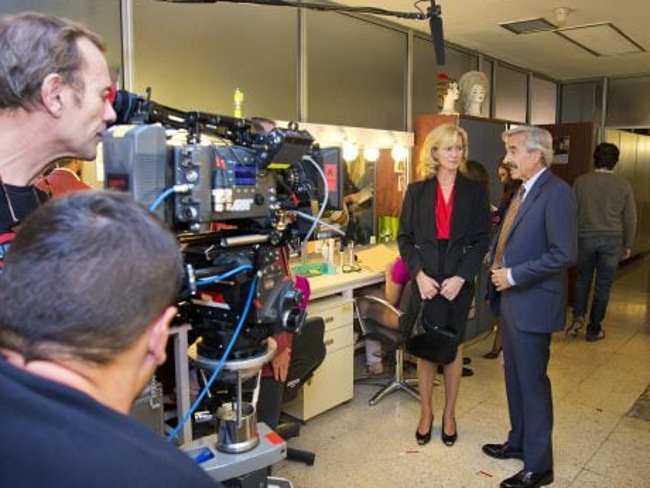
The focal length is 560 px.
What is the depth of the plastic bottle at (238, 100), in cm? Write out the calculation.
Edge pixels: (238, 87), (238, 117)
Real span: about 15.5 cm
Span in the image = 117 - 87 = 30 px
Depth = focal length * real span / span in the image = 560 * 15.5 / 30 = 289.3 cm
